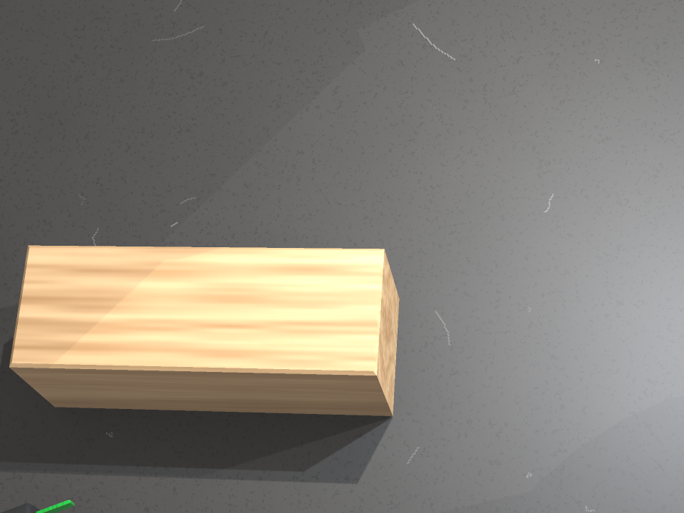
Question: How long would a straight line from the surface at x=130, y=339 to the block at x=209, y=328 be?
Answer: 3.3 cm

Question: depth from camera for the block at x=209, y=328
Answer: 61.5 cm

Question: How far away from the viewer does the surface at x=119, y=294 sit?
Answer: 62.7 cm

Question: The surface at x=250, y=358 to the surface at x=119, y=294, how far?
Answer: 6.5 cm

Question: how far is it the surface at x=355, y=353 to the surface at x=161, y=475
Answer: 11.9 cm

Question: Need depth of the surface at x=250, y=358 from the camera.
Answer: 60.8 cm

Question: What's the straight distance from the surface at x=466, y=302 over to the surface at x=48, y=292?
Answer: 18.5 cm

